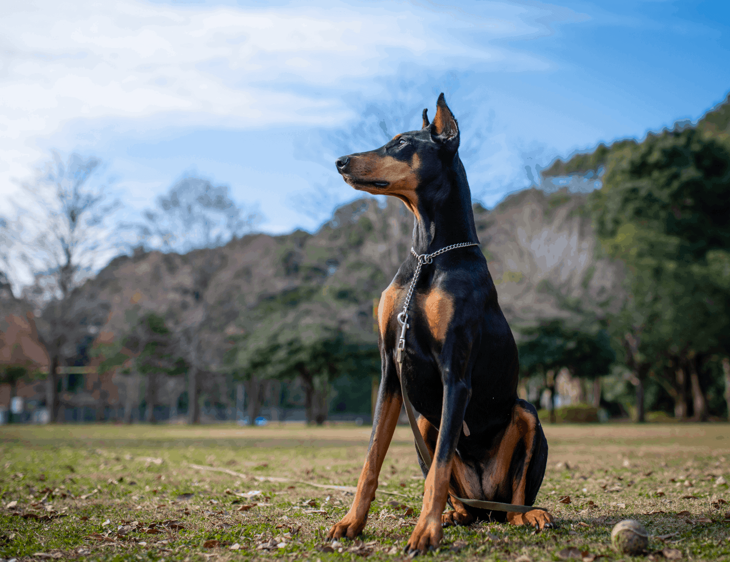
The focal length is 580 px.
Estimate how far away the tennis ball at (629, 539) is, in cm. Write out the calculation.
Endpoints: (611, 536), (647, 537)
Physical span ≈ 17.2 cm
Apparent span = √((647 - 611)² + (537 - 536)²) = 36 px
Distance = focal length × physical span / apparent span = 580 × 17.2 / 36 = 277.1 cm
